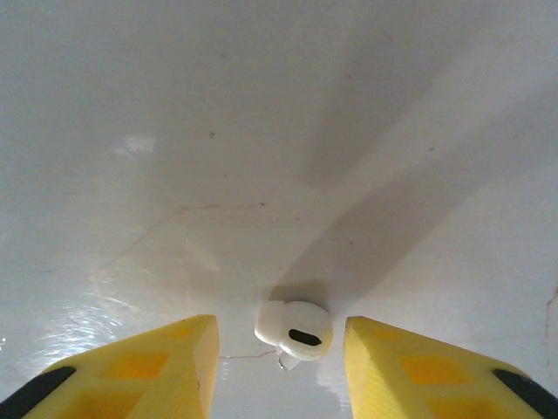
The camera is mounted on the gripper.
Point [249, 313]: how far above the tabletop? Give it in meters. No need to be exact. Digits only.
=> 0.00
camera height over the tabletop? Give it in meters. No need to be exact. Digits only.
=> 0.06
